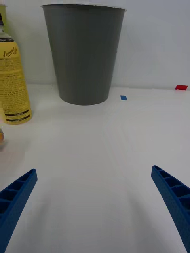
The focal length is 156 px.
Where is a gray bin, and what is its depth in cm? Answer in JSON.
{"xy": [83, 55], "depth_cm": 36.5}
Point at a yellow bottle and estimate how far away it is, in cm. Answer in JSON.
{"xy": [14, 85], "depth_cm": 30.1}
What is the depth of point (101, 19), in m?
0.326
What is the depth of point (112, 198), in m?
0.207
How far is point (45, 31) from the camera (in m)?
0.499
